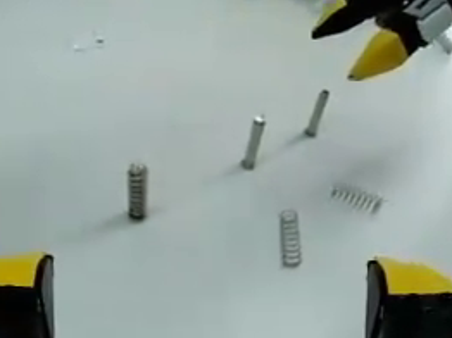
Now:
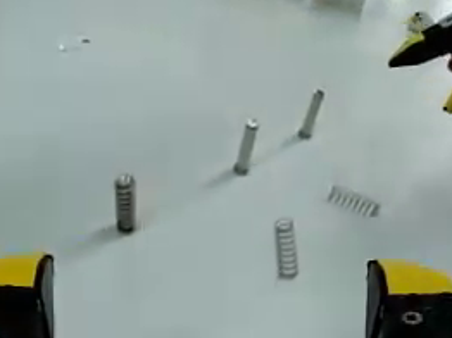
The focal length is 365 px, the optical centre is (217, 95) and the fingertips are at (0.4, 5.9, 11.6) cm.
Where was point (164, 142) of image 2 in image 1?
[175, 136]
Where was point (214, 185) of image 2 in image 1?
[222, 178]
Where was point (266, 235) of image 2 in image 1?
[271, 226]
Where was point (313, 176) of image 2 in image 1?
[317, 173]
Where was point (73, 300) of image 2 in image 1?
[82, 287]
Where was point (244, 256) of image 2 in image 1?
[248, 248]
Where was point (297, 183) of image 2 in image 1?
[302, 179]
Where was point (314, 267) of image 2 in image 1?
[317, 258]
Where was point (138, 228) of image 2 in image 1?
[149, 216]
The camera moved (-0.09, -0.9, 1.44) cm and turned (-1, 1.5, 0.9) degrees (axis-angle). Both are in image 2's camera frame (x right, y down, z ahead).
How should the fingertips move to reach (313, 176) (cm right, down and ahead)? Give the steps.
Same point in image 1: (317, 173)
Lens distortion: small
Without the rotation = (317, 173) rotated by (1, -1.5, -0.9) degrees = (308, 164)
Parallax in y = 164 - 176 = -12 px
Pixels from centre = 164 - 95 = 69 px
Depth = (focal length * move down - pixels from centre * move ahead) / parallax = (365 * (-0.9) - 69 * 1.44) / (-12) = (-328.5 - 99.36) / (-12) = -427.86 / (-12) = 35.7 cm
Right of the camera ≈ 9.7 cm
Down from the camera ≈ 8.2 cm
Offset = (right, down, depth) - fingertips = (9.7, 8.2, 35.7) - (0.4, 5.9, 11.6) = (9.3, 2.3, 24.1) cm
Would closing now pinch that exact spot? no
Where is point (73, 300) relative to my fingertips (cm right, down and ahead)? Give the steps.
Same point in image 1: (82, 287)
Lens distortion: too large to triangulate
Depth ≈ 21.1 cm
Right of the camera ≈ -10.0 cm
Down from the camera ≈ 14.3 cm
Offset = (right, down, depth) - fingertips = (-10.0, 14.3, 21.1) - (0.4, 5.9, 11.6) = (-10.4, 8.4, 9.5) cm
Would closing now pinch that exact spot? no
